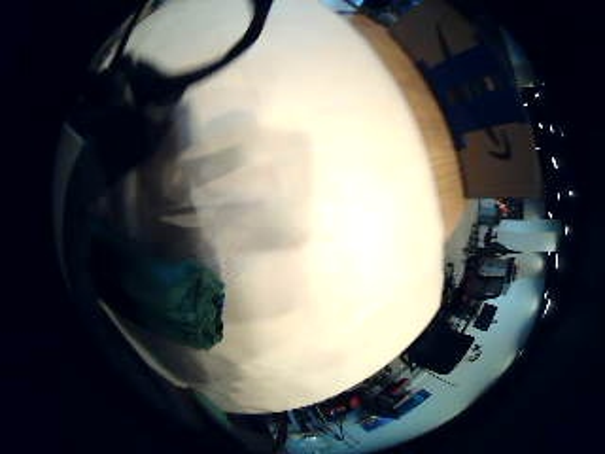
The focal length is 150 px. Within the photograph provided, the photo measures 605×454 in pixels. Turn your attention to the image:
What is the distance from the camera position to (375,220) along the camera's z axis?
143mm
